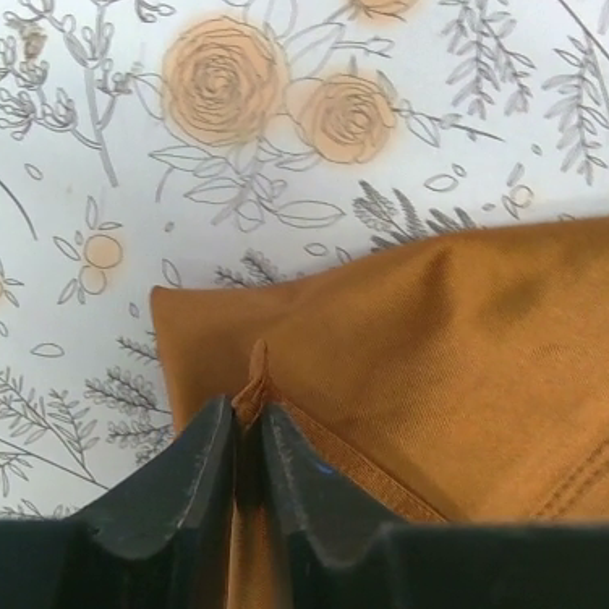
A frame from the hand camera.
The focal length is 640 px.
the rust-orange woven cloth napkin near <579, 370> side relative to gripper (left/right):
Right
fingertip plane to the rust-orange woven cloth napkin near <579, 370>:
2.5 cm
